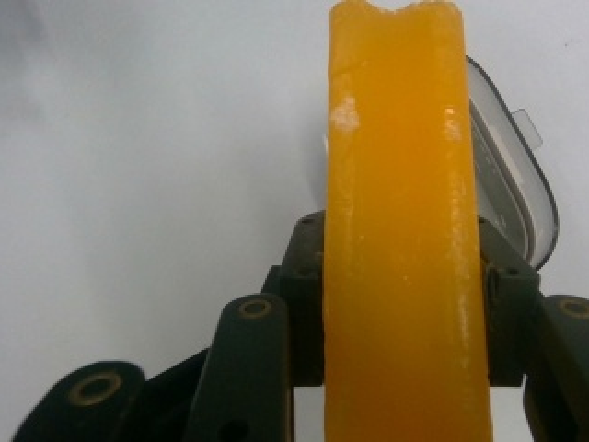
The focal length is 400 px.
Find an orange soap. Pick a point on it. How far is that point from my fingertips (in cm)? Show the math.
Where the fingertips would meet: at (388, 244), depth ≈ 11.2 cm
Orange soap: at (407, 389), depth ≈ 7.2 cm
Forward = object depth − fingertip depth = 7.2 − 11.2 = -4.0 cm
Right of the fingertips ≈ 0.0 cm
Down from the fingertips ≈ 2.4 cm
Straight-line distance = √(forward² + right² + down²) = √((-4.0)² + 0.0² + 2.4²) = 4.7 cm
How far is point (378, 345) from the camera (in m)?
0.073
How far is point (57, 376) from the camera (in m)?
0.207
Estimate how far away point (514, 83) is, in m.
0.260
